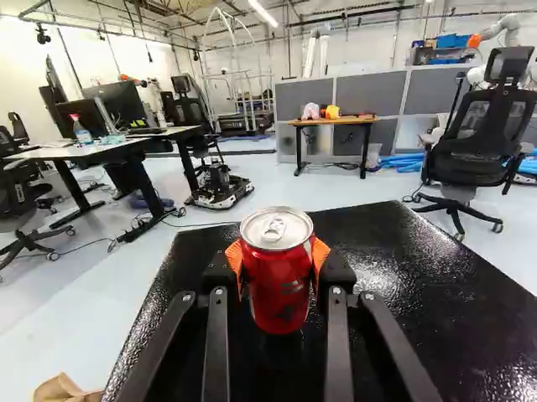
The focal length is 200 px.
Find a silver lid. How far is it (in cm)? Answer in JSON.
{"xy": [274, 228], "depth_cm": 15.2}
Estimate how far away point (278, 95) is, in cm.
277.8
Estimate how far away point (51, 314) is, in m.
1.149
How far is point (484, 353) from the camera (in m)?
0.180
